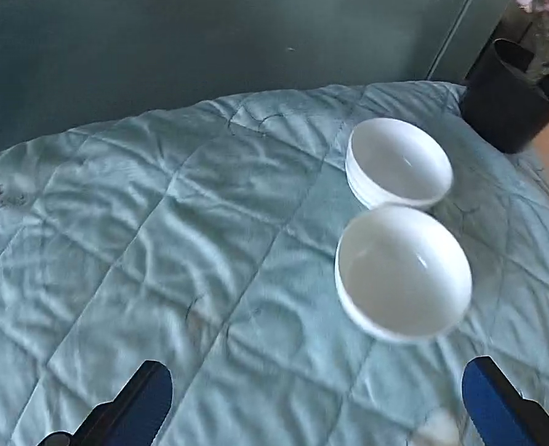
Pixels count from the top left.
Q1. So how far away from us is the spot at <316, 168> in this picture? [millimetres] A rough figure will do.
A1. The depth is 351 mm.

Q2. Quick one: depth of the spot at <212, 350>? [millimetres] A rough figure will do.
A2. It's roughly 254 mm from the lens.

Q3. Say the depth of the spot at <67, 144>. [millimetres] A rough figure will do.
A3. About 318 mm from the camera.

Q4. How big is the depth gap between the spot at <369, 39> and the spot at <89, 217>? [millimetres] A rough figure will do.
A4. The spot at <369, 39> is 200 mm farther back.

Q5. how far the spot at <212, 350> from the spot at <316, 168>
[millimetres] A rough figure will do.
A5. My estimate is 189 mm.

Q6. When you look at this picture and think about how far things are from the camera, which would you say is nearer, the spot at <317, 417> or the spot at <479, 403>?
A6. The spot at <479, 403> is the nearer one.

